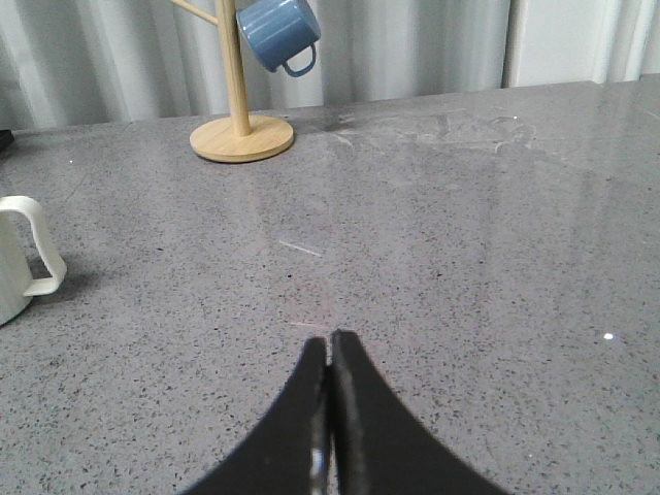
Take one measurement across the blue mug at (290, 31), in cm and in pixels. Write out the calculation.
Real size ≈ 7.9 cm
Endpoints: (253, 52), (316, 18)
Size in pixels = √((316 − 253)² + (52 − 18)²) = 72 px
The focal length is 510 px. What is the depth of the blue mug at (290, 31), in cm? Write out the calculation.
Distance from the camera = focal length × real size / size in pixels = 510 × 7.9 / 72 = 56.0 cm
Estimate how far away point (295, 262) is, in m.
0.407
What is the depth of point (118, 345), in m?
0.338
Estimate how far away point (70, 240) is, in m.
0.457
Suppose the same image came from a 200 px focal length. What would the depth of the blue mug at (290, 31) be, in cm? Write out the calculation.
Distance from the camera = focal length × real size / size in pixels = 200 × 7.9 / 72 = 21.9 cm
